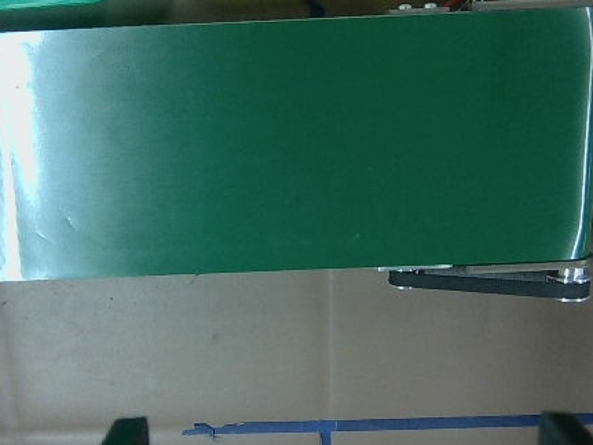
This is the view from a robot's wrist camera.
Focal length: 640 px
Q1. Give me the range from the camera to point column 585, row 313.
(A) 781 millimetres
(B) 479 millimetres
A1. (B) 479 millimetres

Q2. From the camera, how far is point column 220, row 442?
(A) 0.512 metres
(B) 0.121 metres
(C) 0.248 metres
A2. (A) 0.512 metres

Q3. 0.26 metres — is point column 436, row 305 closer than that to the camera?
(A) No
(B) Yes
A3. (A) No

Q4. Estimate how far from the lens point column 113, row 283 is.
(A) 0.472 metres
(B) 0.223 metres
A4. (A) 0.472 metres

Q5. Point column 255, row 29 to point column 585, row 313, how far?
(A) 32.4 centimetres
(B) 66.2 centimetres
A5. (A) 32.4 centimetres

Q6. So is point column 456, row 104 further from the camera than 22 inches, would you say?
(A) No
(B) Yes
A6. (A) No

